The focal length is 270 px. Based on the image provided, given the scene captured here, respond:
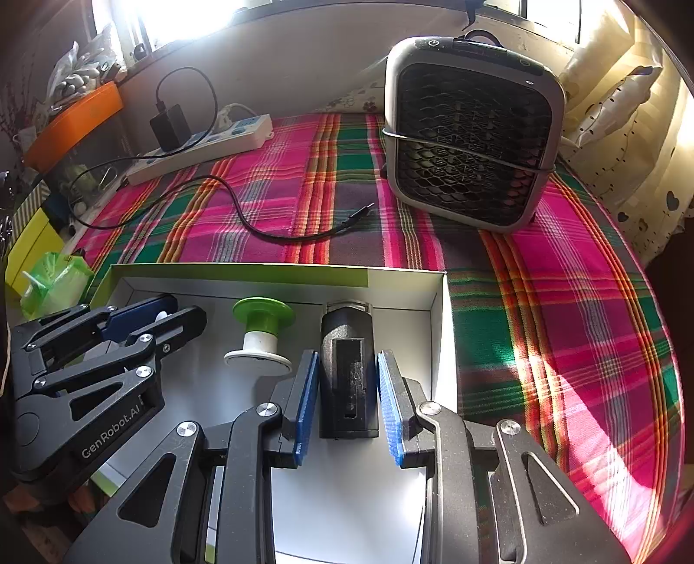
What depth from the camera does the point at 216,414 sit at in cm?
12.3

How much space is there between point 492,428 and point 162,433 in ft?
0.551

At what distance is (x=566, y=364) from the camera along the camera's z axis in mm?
118

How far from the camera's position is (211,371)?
0.137 m

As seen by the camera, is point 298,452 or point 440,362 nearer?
point 298,452

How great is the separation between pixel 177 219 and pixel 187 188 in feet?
0.211

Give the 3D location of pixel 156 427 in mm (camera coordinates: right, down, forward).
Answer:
(-115, 83, 117)

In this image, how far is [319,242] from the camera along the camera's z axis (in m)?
0.184

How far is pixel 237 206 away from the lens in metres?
0.216

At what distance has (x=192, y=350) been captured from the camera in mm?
145

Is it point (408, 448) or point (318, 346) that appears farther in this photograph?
point (318, 346)

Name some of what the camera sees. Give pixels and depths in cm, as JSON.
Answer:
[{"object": "box", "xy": [403, 286], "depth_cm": 13.1}, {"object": "gadget", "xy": [347, 360], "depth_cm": 11.2}]

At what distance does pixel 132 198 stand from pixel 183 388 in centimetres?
34.4

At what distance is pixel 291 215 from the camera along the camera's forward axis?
207mm

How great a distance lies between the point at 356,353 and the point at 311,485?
69 millimetres

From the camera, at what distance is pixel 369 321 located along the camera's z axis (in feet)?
0.412

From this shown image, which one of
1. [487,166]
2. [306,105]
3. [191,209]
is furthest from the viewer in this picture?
[306,105]

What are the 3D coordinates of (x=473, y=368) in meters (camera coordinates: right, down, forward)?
(0.069, 0.041, 0.127)
